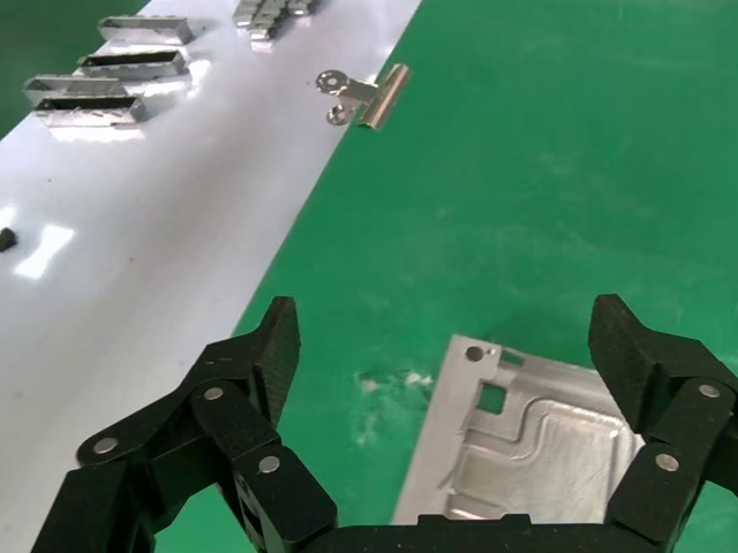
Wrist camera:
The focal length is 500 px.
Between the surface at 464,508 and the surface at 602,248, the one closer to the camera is the surface at 464,508.
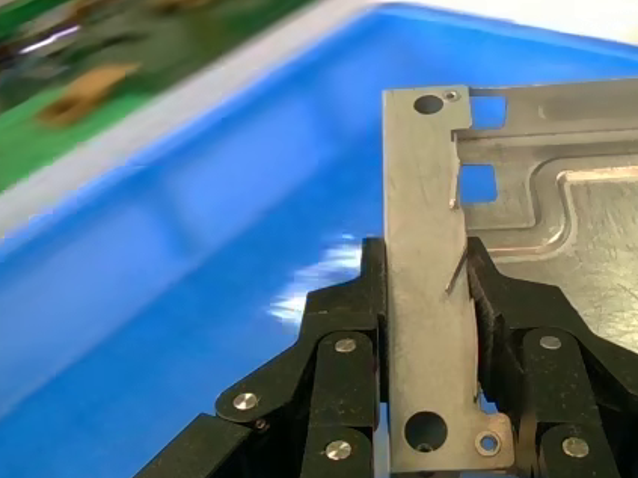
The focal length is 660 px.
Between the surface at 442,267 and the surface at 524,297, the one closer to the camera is the surface at 524,297.
